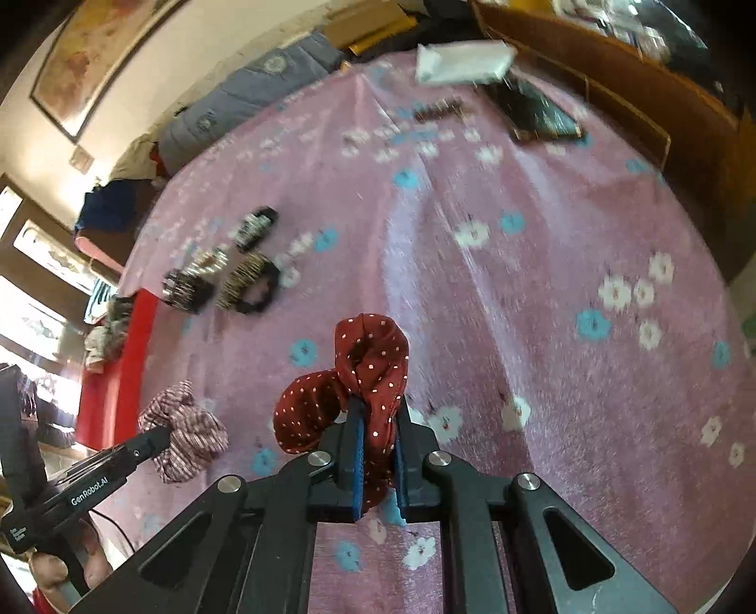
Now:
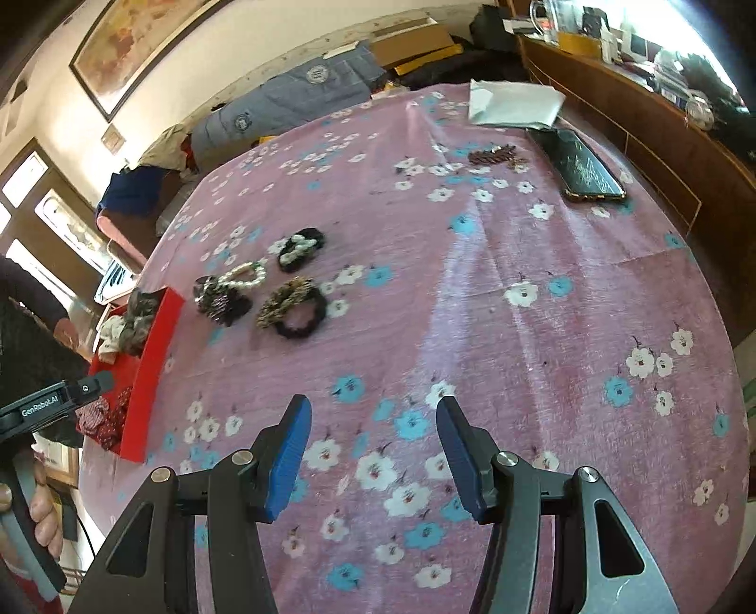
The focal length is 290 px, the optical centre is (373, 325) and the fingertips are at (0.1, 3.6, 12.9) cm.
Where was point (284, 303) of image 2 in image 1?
[240, 281]
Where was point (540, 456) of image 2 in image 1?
[510, 403]
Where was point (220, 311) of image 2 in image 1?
[187, 301]
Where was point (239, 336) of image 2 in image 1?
[206, 321]
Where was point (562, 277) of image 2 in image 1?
[515, 213]
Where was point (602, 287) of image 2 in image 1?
[560, 219]
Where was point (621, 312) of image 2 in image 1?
[584, 242]
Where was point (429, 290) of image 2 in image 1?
[375, 245]
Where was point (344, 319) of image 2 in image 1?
[297, 287]
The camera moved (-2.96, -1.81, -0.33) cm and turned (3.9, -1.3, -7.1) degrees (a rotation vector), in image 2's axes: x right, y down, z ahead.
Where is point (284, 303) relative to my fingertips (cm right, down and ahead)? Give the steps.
Match in image 1: (240, 281)
Lens distortion: too large to triangulate
Depth by eye ≈ 24.3 cm
Right of the camera ≈ -7.7 cm
Down from the camera ≈ -1.9 cm
Offset = (right, down, depth) - fingertips = (-7.7, -1.9, 24.3) - (0.1, 3.6, 12.9) = (-7.8, -5.5, 11.4) cm
Would closing now pinch that exact spot? no
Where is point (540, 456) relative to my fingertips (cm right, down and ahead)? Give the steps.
Match in image 1: (510, 403)
Lens distortion: too large to triangulate
Depth by eye ≈ 13.7 cm
Right of the camera ≈ 9.8 cm
Down from the camera ≈ 7.7 cm
Offset = (right, down, depth) - fingertips = (9.8, 7.7, 13.7) - (0.1, 3.6, 12.9) = (9.7, 4.1, 0.8) cm
Would closing now pinch that exact spot? no
